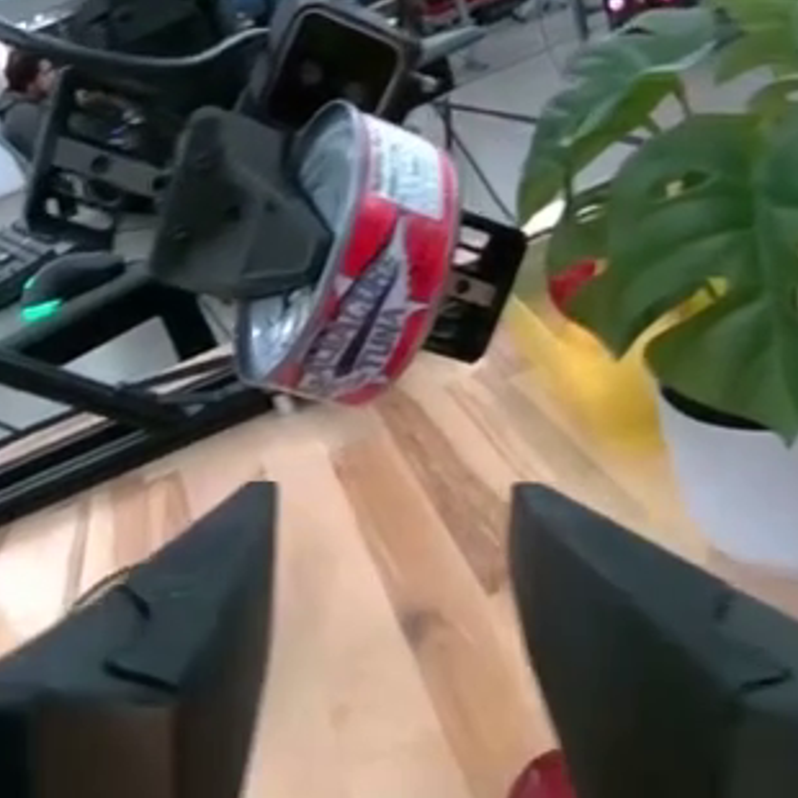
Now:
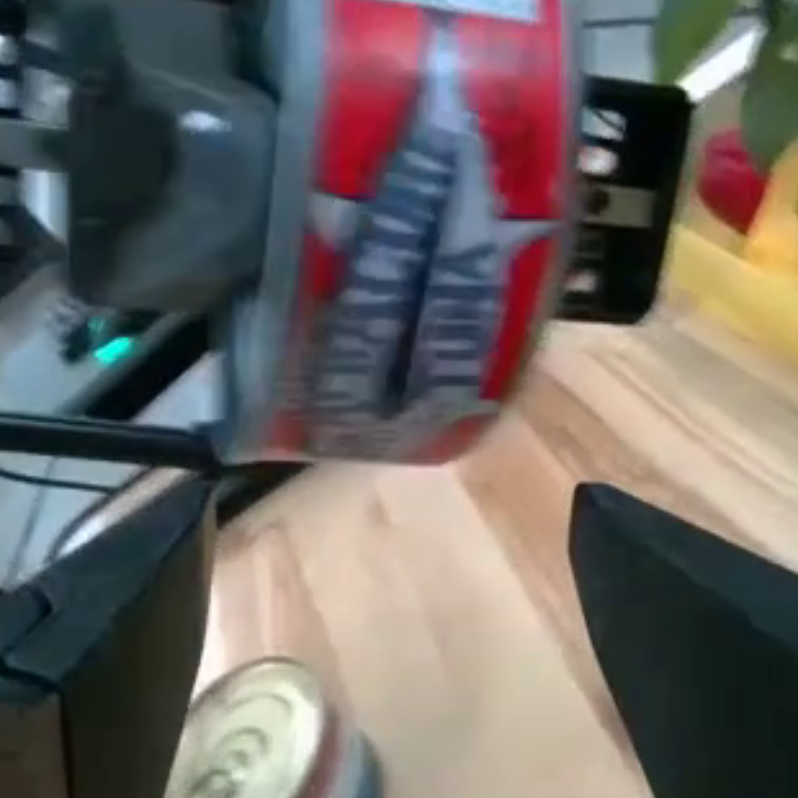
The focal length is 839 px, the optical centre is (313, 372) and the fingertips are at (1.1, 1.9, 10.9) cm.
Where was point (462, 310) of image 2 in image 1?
[385, 334]
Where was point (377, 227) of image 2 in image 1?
[358, 292]
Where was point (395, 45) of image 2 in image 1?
[383, 217]
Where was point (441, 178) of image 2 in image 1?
[389, 278]
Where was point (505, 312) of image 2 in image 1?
[401, 339]
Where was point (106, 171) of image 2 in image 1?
[193, 210]
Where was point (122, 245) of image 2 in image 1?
[193, 254]
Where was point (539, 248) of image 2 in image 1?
[421, 315]
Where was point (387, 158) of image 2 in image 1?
[369, 265]
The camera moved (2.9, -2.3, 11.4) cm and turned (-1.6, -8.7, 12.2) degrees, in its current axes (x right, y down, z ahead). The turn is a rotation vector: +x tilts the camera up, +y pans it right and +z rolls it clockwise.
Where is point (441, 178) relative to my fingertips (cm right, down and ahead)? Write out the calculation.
In image 1: (389, 278)
Lens distortion: too large to triangulate
Depth by eye ≈ 9.2 cm
Right of the camera = (x − centre x) × depth / focal length = (441 − 313) × 9.2 / 839 = 1.4 cm
Down from the camera = (y − centre y) × depth / focal length = (178 − 372) × 9.2 / 839 = -2.1 cm
Offset = (right, down, depth) − fingertips = (1.4, -2.1, 9.2) − (1.1, 1.9, 10.9) = (0.3, -4.0, -1.7) cm
Between the fingers? no
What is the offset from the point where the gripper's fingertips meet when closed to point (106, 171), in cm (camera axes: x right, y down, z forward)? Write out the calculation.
In image 1: (193, 210)
Lens distortion: small
Without the rotation = (193, 210) rotated by (1.6, 8.7, -12.2) degrees = (286, 203)
Disparity in x = 286 − 106 = 180 px
Pixels from centre = 286 − 313 = -27 px
Depth = (focal length × move right − pixels from centre × move ahead) / disparity = (839 × 2.9 − (-27) × 11.4) / 180 = (2433.1 − (-307.8)) / 180 = 2740.9 / 180 = 15.2 cm
Right of the camera = (x − centre x) × depth / focal length = (106 − 313) × 15.2 / 839 = -3.8 cm
Down from the camera = (y − centre y) × depth / focal length = (171 − 372) × 15.2 / 839 = -3.6 cm
Offset = (right, down, depth) − fingertips = (-3.8, -3.6, 15.2) − (1.1, 1.9, 10.9) = (-4.9, -5.5, 4.3) cm
Between the fingers? no
